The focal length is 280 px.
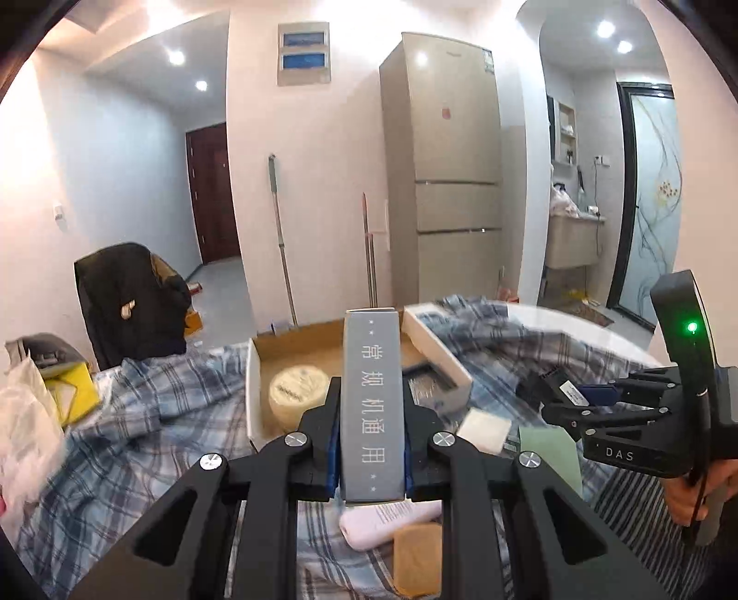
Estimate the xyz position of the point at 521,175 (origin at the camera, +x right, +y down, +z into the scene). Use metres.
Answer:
(0.937, -0.834, 1.410)

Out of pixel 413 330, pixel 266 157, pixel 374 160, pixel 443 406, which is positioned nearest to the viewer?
pixel 443 406

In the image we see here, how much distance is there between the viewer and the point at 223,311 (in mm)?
2316

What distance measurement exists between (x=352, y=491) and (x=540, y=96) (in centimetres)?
209.3

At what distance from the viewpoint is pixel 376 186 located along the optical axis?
162.4 centimetres

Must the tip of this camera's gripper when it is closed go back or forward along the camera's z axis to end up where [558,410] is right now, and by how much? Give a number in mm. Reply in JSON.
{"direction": "forward", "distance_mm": 47}

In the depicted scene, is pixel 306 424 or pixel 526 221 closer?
pixel 306 424

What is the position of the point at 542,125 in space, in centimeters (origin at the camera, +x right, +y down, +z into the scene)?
(109.3, -117.3, 124.4)

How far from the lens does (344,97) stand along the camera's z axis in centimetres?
134.4

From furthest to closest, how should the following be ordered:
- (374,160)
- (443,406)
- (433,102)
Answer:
1. (374,160)
2. (433,102)
3. (443,406)

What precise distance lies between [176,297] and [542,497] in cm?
153.3

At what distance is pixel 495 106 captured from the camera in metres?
1.085

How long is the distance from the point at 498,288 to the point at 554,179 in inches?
47.82

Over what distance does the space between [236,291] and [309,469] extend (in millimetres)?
3029

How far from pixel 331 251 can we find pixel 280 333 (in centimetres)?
140.1

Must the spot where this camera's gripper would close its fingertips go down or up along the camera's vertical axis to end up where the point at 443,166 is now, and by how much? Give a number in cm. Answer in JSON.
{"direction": "up", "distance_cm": 72.7}

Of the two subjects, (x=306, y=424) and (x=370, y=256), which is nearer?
(x=306, y=424)

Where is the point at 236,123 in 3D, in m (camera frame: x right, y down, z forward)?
(-0.775, -1.103, 1.260)

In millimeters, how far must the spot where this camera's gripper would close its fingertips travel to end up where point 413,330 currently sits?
296

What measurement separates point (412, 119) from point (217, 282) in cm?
292.3

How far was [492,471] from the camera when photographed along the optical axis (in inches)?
2.47

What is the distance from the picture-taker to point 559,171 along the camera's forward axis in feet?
6.134

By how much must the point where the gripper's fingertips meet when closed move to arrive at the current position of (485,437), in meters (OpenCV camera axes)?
(0.114, 0.088, 0.110)

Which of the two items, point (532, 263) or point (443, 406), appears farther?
point (532, 263)

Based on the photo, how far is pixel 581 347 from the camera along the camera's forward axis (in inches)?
12.05

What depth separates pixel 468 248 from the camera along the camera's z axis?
1410 millimetres

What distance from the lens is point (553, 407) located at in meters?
0.183
